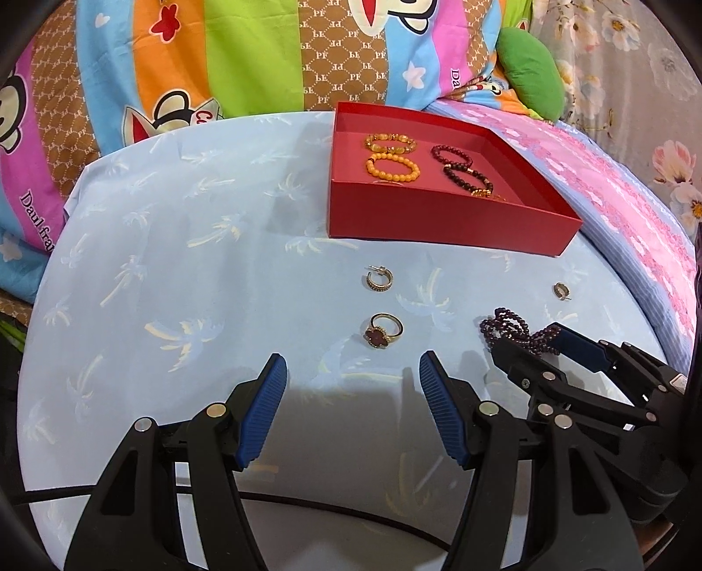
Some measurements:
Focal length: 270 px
### hey which is further back, point <487, 407> or point <214, 76>
Point <214, 76> is the more distant one.

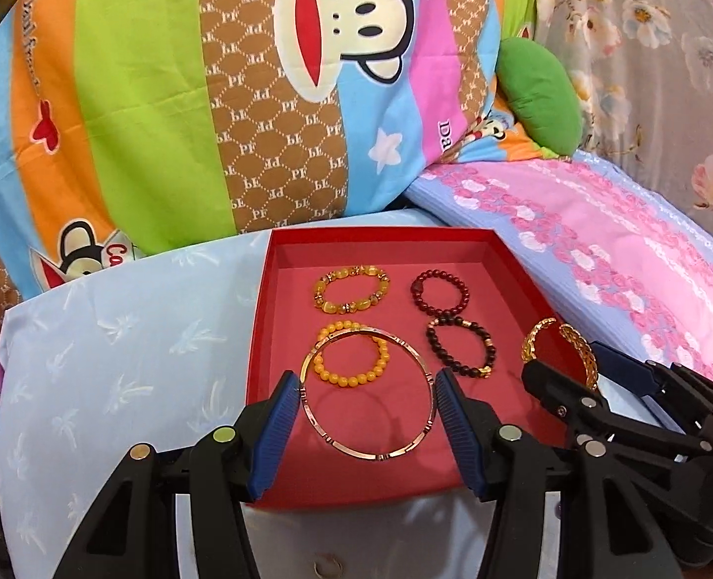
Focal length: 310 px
### hey which is further back, point <540, 175> or point <309, 394>
Point <540, 175> is the more distant one.

